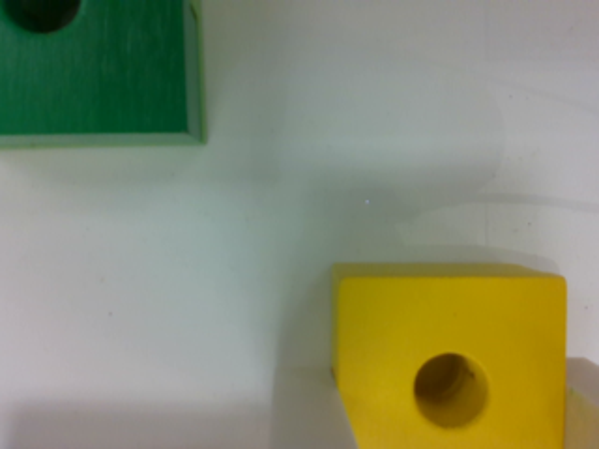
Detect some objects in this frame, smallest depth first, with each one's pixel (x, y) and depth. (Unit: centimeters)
1. green wooden block: [73, 72]; 12.3 cm
2. yellow wooden block: [358, 369]; 12.5 cm

